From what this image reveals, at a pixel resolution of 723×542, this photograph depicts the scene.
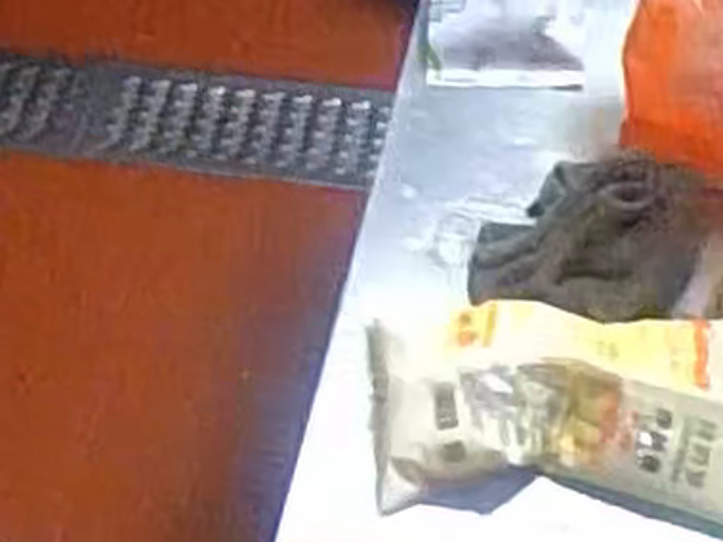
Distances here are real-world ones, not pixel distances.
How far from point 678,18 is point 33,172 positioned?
123.0 centimetres

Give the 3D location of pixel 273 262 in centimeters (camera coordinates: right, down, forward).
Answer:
(-12.1, -1.2, 185.8)

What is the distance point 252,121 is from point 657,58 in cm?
124.6

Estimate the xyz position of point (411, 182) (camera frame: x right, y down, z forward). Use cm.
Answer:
(3.3, -5.9, 89.2)

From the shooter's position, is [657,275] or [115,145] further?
[115,145]

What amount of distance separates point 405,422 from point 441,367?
1.49 inches

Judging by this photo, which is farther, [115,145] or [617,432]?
[115,145]

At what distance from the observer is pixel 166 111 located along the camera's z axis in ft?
6.707

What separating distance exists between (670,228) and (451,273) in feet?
0.469

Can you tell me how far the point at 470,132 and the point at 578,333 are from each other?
0.194m

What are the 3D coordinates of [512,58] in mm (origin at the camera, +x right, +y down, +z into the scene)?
(105, -149, 937)

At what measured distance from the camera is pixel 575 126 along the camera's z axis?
0.918 meters

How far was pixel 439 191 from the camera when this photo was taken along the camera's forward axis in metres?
0.889

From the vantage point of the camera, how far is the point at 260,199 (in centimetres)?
190.2

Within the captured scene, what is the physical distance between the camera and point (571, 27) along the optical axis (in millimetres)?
939

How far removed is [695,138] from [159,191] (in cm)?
114.5

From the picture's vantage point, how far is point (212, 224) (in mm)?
1876

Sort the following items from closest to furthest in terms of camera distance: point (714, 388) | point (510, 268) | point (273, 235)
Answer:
point (714, 388) < point (510, 268) < point (273, 235)

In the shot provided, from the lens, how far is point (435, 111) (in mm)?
933

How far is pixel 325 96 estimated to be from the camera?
200.9 cm

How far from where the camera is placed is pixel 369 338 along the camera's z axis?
0.831 meters

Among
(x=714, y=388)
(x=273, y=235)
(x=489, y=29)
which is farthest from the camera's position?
(x=273, y=235)
